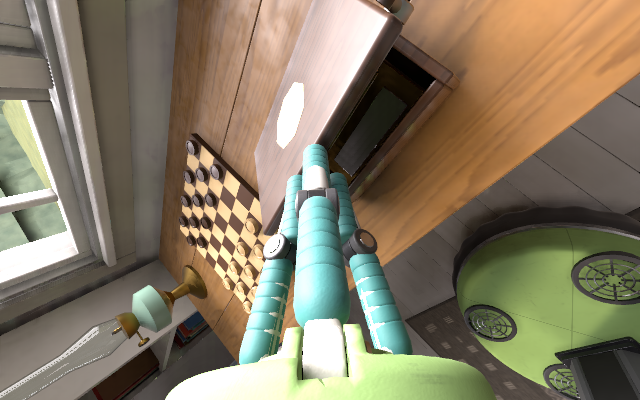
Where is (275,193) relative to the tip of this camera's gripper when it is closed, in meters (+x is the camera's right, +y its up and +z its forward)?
(-0.033, -0.004, 0.045)

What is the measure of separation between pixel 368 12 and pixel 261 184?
15.1 cm

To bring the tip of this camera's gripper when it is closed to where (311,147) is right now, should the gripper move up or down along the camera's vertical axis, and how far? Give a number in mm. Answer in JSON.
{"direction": "up", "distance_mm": 19}

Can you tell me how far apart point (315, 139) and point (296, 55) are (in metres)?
0.094

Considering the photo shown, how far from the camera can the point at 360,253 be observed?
0.104m

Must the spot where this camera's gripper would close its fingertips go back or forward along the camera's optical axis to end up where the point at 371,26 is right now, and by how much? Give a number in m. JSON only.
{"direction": "back", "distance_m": 0.031}

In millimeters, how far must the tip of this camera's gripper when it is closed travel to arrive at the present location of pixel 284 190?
38

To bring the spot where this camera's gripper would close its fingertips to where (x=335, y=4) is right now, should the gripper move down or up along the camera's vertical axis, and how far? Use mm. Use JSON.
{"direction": "up", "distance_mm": 107}

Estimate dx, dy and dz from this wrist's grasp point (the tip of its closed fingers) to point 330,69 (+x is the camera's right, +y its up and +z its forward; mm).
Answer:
(8, 65, -4)

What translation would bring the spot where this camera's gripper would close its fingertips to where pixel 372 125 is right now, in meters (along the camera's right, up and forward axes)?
(0.053, 0.064, 0.089)

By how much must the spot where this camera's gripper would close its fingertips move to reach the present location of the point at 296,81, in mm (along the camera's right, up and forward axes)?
(-16, 81, 40)

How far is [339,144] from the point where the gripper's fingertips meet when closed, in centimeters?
13.3

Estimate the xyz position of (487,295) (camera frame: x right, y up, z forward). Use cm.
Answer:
(52.4, -29.9, 71.1)

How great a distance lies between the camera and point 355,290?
134.0 cm

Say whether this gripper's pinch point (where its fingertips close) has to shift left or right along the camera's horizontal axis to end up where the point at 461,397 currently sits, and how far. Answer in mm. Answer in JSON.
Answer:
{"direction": "right", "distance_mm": 26}

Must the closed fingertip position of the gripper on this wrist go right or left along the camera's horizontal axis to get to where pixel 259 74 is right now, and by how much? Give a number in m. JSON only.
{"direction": "left", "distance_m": 0.082}

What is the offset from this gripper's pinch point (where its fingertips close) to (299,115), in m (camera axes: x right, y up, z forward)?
(-0.012, 0.049, 0.024)

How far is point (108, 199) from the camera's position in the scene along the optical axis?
56.4 centimetres

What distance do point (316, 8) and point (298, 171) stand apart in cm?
11.6

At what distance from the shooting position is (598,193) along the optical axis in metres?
0.674
